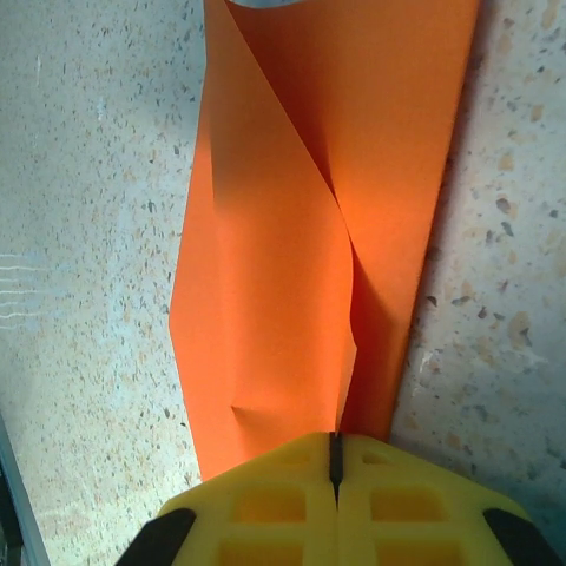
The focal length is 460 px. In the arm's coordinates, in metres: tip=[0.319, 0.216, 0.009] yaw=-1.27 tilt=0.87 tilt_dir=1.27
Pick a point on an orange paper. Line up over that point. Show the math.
Orange paper: at (331, 94)
Spot straight below the gripper: (357, 452)
Offset right in the image: about -0.001 m
Offset up in the image: about 0.074 m
Image right, in the arm's axes = (cos(yaw), sin(yaw)) = (cos(-1.27), sin(-1.27)) = (0.296, -0.955)
Image up, in the arm's axes = (-sin(yaw), cos(yaw)) = (0.955, 0.296)
Move = offset right * image right + offset up * image up = -0.001 * (0.296, -0.955) + 0.074 * (0.955, 0.296) = (0.070, 0.023) m
Target = tip + move = (0.319, 0.216) + (0.070, 0.023) = (0.389, 0.239) m
Length of the move = sqrt(0.070^2 + 0.023^2) = 0.074 m
Lined up before moving (within 0.02 m)? 0.074 >= 0.02, so no
